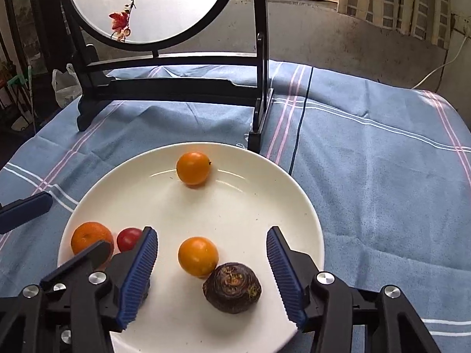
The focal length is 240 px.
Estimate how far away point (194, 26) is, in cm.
29.5
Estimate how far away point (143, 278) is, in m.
0.09
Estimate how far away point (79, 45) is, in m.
0.36
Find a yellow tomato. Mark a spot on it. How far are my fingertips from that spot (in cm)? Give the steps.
Where the fingertips would meet: at (215, 236), depth ≈ 12.9 cm
Yellow tomato: at (198, 256), depth ≈ 18.8 cm
Ahead = object depth - fingertip depth = 18.8 - 12.9 = 5.9 cm
Right of the fingertips ≈ -1.3 cm
Down from the fingertips ≈ 3.4 cm
Straight-line distance = sqrt(ahead^2 + right^2 + down^2) = sqrt(5.9^2 + (-1.3)^2 + 3.4^2) = 6.9 cm
